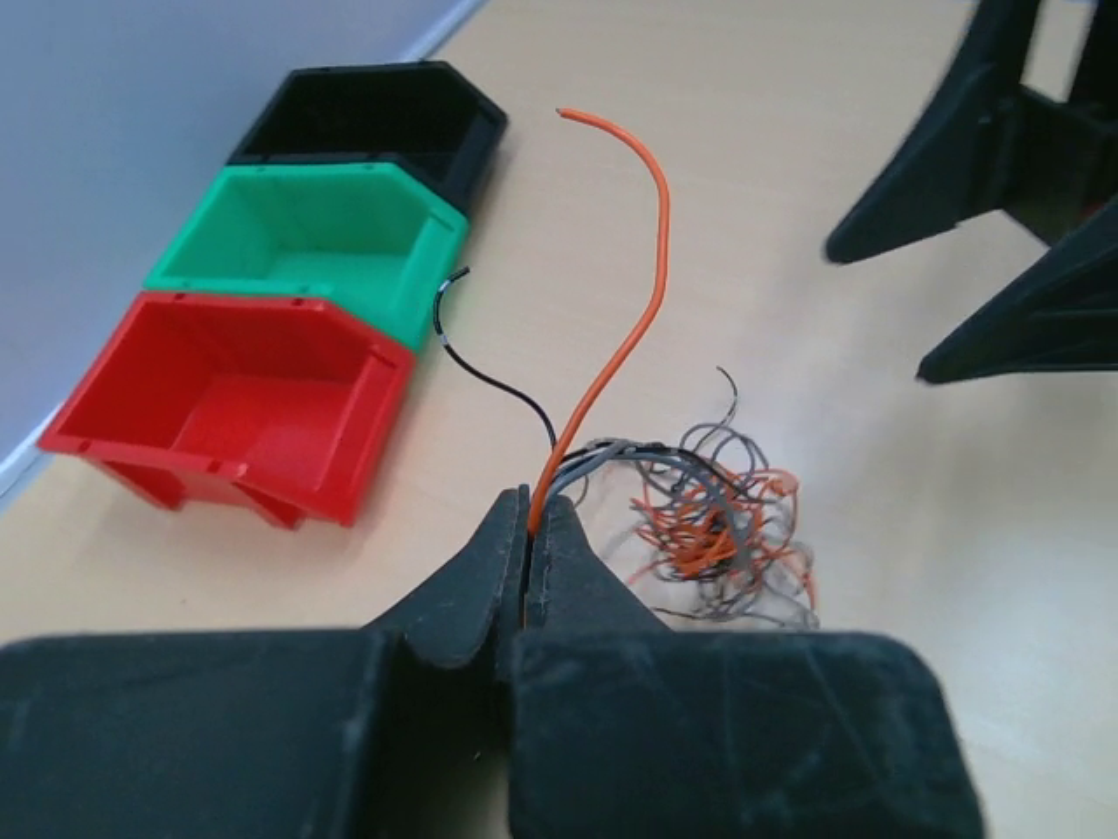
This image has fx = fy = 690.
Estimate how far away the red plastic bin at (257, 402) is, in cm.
43.3
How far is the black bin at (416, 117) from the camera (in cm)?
55.0
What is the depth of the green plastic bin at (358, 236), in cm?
48.6
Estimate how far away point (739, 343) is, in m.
0.432
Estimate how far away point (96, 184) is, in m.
0.486
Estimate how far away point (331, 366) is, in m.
0.451
